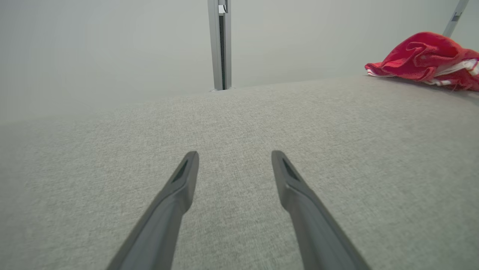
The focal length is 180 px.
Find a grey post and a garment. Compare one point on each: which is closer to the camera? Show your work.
Grey post: pixel (220, 45), depth ≈ 59.7 cm
Garment: pixel (423, 56), depth ≈ 32.1 cm
Compare the depths: 32.1 < 59.7
Answer: garment
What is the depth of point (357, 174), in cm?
15.3
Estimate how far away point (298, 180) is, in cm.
8.0
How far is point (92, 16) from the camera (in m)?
0.46
